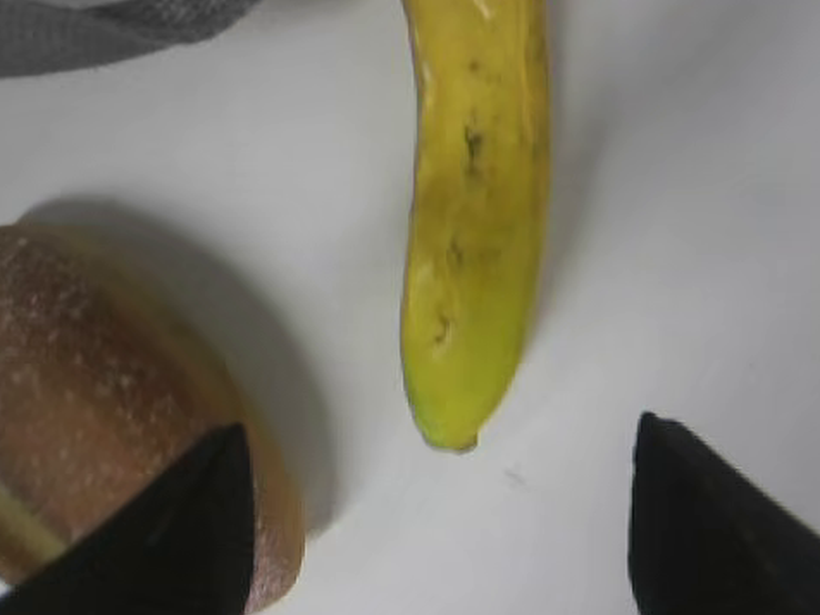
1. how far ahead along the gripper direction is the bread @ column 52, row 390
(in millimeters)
roughly 62 millimeters
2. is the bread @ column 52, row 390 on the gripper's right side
no
